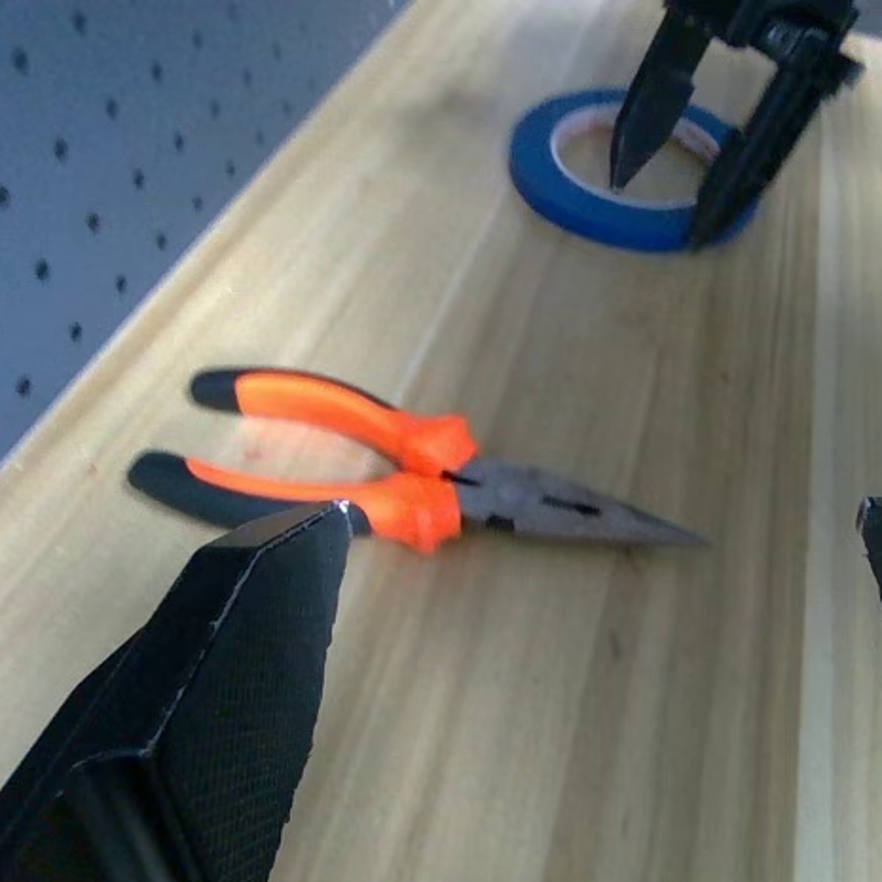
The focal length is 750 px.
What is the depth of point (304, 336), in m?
0.258
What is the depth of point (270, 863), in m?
0.074
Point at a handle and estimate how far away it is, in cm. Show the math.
Position in the image: (431, 446)
Opposite edges: (198, 374), (475, 455)
Apparent size = sqrt((475 - 198)^2 + (455 - 374)^2) = 289 px
Actual size: about 9.0 cm
Depth = focal length * actual size / apparent size = 750 * 9.0 / 289 = 23.4 cm
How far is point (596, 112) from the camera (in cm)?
35.1
